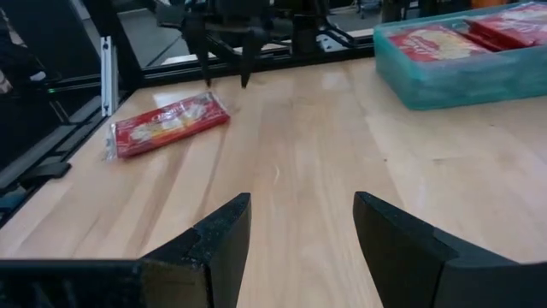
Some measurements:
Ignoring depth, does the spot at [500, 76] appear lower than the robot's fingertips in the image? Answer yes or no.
no
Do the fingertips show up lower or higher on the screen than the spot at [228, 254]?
higher
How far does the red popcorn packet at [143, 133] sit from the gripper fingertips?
35 cm
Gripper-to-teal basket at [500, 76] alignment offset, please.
25 cm to the right, then 3 cm up
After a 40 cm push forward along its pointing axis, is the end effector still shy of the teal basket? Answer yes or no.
no
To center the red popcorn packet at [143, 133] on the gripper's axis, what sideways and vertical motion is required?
20 cm to the left, then 5 cm down
